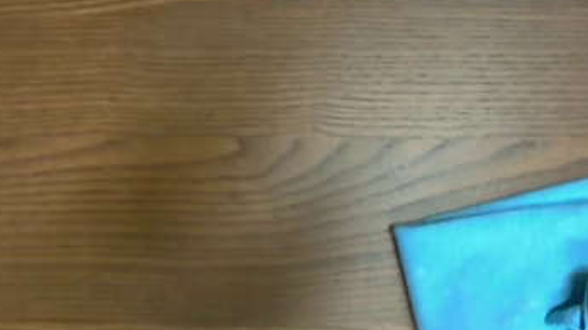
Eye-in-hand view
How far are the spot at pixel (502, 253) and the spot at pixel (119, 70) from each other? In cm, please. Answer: approx 27.2 centimeters
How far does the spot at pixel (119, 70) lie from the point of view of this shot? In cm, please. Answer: That's 36.0 centimeters.
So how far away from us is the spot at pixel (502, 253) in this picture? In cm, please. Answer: Roughly 34.9 centimeters.
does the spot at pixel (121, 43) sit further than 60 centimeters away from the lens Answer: no
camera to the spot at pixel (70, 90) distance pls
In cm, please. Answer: Around 36.0 centimeters.
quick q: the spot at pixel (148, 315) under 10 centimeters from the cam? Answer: no
